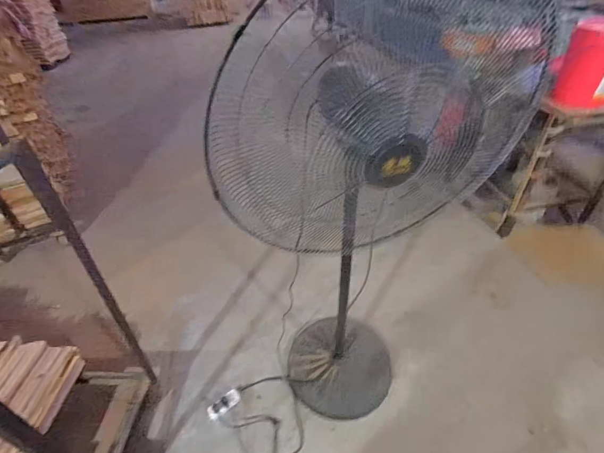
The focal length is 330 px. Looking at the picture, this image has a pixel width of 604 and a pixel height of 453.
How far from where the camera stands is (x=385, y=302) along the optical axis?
67.68 inches

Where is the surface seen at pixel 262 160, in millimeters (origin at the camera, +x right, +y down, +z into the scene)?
(-82, -136, 676)

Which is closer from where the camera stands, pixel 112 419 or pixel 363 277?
pixel 112 419

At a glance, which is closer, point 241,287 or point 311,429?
point 311,429

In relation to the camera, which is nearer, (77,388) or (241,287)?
(77,388)

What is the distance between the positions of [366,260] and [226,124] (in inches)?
56.07

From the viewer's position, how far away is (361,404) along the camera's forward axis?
1319 mm

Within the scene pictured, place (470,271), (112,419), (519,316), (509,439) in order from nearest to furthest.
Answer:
(509,439), (112,419), (519,316), (470,271)

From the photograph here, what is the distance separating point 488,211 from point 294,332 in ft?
4.793

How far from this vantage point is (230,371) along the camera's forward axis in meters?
1.483

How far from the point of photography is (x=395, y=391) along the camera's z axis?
1.357 meters

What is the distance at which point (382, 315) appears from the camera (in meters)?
1.667

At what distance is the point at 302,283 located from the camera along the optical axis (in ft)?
5.534

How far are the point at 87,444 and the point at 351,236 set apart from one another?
130.3 centimetres

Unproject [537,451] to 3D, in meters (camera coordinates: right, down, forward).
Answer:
(0.860, 0.823, 1.195)

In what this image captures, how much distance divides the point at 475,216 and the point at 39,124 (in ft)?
9.703

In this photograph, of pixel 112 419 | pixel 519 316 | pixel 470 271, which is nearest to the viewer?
pixel 112 419

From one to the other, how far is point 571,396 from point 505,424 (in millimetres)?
384

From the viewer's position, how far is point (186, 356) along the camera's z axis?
154.8 cm

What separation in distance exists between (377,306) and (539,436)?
0.784 meters

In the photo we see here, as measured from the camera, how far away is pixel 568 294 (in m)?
1.678

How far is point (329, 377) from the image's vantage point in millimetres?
1398

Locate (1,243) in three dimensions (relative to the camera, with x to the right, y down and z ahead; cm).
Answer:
(-185.5, 10.3, 201.7)
